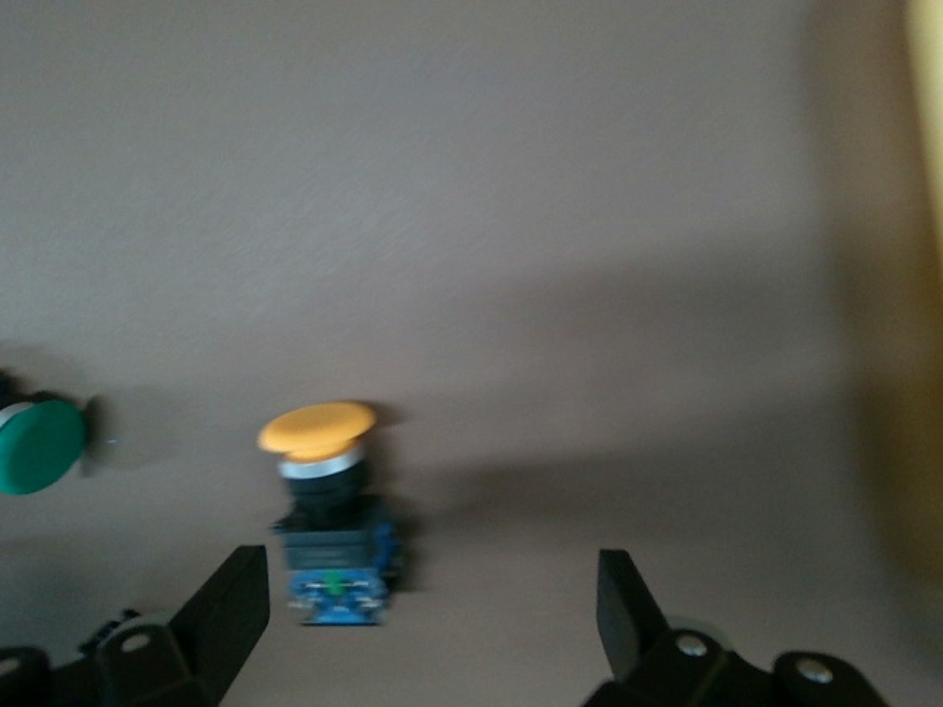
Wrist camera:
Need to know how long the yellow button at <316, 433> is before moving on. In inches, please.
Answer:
About 1.6 inches
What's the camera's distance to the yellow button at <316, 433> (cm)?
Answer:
About 19.4 centimetres
